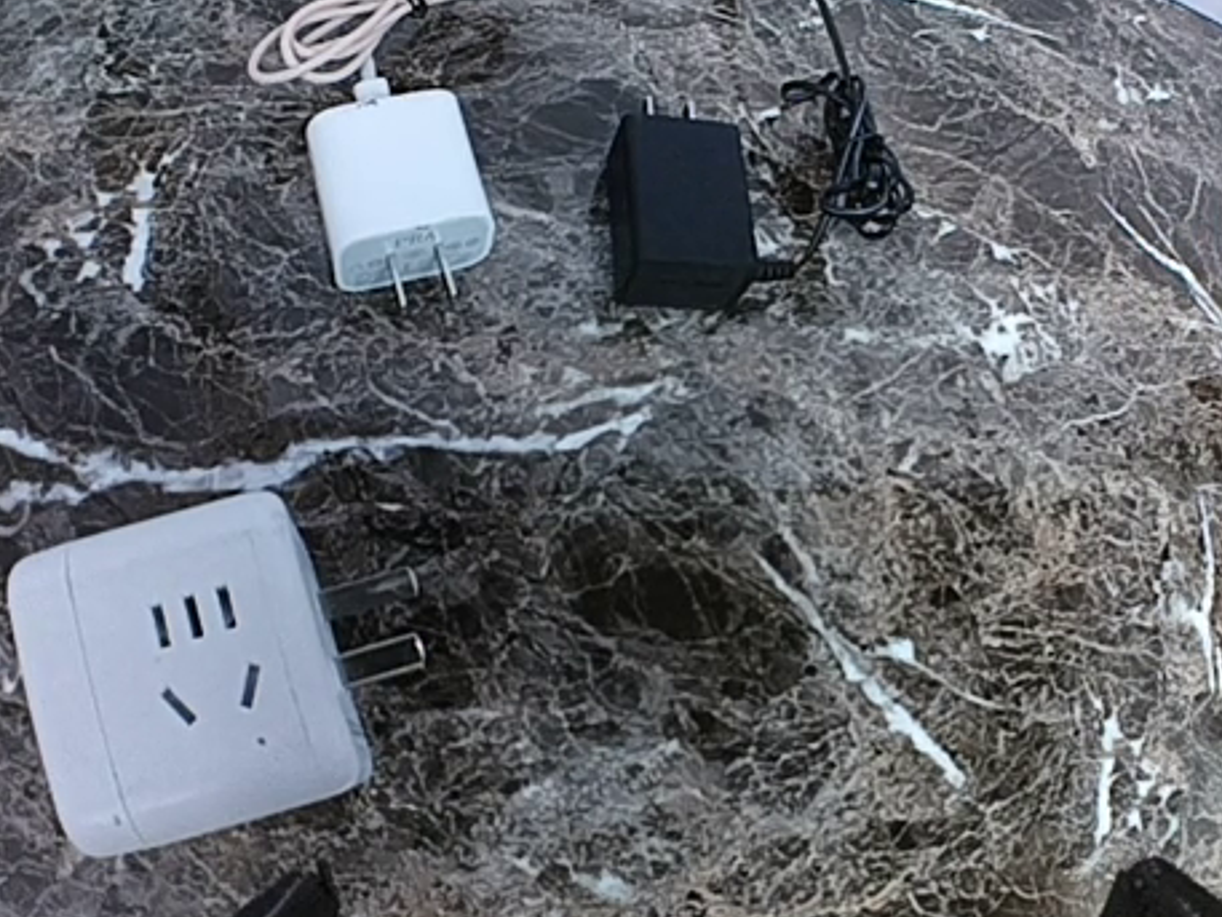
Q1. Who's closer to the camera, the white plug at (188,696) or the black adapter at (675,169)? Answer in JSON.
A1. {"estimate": "white plug"}

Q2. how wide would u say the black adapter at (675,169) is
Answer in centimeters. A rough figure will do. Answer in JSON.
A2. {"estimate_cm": 4}

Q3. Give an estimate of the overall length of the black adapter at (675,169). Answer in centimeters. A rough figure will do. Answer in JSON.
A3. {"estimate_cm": 5}

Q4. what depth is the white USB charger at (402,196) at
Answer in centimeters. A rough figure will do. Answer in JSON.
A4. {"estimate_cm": 21}

